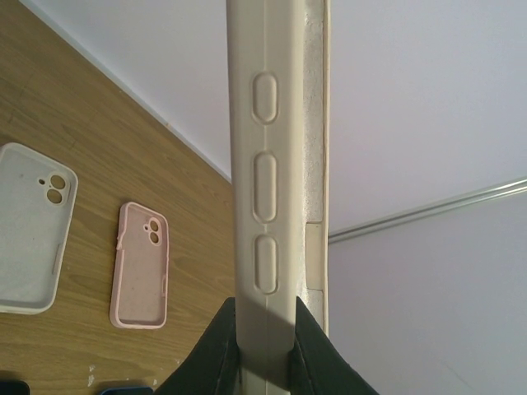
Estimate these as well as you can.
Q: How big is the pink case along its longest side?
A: Approx. 0.152 m.
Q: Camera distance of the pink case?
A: Approx. 0.387 m.
